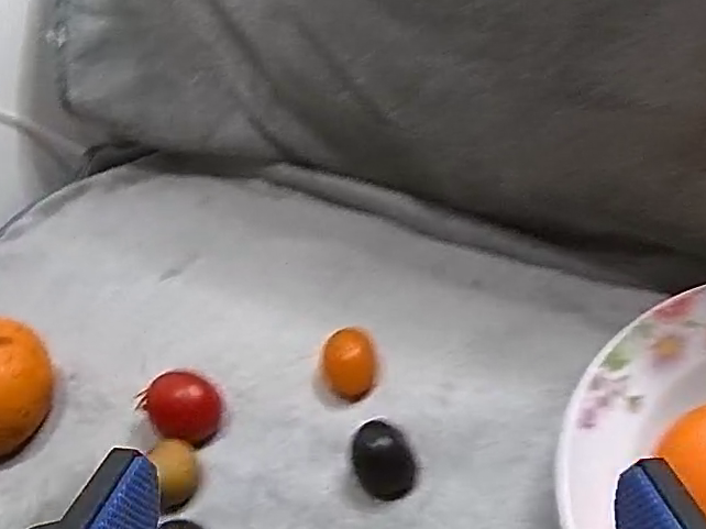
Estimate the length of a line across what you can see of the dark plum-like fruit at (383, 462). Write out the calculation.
True size ≈ 2.9 cm
Edge pixels: (364, 424), (400, 496)
Apparent size = √((400 - 364)² + (496 - 424)²) = 80 px
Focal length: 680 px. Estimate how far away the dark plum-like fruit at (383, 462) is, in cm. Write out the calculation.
Depth = focal length · true size / apparent size = 680 · 2.9 / 80 = 24.6 cm
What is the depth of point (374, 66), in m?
0.31
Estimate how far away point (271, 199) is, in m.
0.41
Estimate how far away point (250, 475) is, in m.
0.26
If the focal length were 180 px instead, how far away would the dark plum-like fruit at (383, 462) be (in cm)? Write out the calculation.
Depth = focal length · true size / apparent size = 180 · 2.9 / 80 = 6.5 cm
